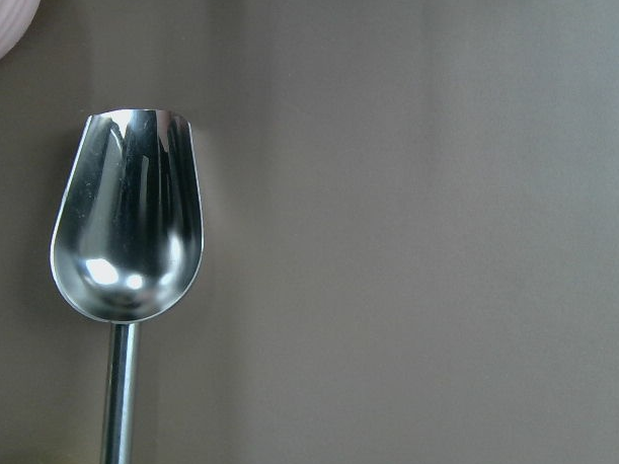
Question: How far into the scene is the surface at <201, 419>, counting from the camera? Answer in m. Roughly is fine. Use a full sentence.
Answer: In this image, the depth of the surface at <201, 419> is roughly 0.34 m.

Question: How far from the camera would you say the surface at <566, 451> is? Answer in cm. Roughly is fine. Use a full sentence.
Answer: The z-distance from the camera to the surface at <566, 451> is 34 cm.

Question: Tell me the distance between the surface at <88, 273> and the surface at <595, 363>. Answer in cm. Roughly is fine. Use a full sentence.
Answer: The actual distance between the surface at <88, 273> and the surface at <595, 363> is close to 36 cm.

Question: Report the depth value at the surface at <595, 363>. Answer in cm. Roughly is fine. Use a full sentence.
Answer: The surface at <595, 363> has a depth from the camera of 34 cm.

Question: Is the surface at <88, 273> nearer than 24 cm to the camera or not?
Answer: no

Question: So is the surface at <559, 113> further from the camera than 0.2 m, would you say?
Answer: yes

